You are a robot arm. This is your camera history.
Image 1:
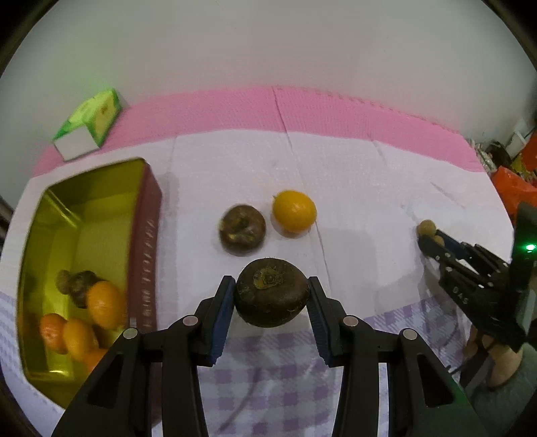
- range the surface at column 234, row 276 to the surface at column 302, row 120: 9.9 inches
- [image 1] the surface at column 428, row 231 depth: 7.4 inches
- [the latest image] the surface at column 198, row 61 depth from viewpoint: 10.2 inches
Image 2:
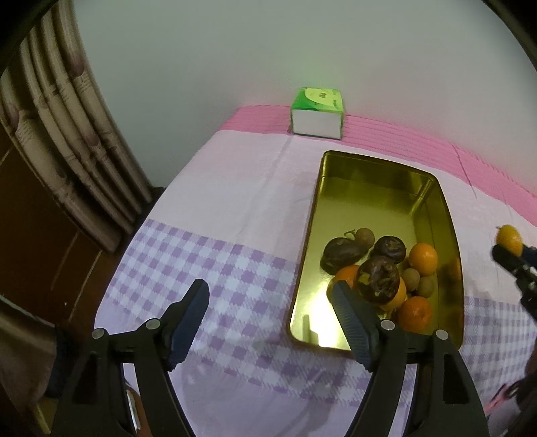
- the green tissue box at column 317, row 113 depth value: 12.6 inches
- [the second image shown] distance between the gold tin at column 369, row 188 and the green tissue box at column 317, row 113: 6.5 inches
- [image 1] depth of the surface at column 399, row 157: 10.7 inches
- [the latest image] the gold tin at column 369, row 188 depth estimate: 10.7 inches
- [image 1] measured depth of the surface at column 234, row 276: 6.6 inches
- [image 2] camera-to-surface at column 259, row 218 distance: 10.2 inches
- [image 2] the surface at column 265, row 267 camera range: 8.7 inches
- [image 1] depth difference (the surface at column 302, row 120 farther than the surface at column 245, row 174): 2.5 inches
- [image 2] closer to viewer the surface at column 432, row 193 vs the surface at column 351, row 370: the surface at column 351, row 370
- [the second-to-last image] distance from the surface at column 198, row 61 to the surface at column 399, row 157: 14.9 inches
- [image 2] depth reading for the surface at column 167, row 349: 2.4 inches
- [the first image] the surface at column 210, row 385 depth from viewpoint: 4.8 inches
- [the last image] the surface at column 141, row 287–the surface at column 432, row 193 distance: 16.4 inches
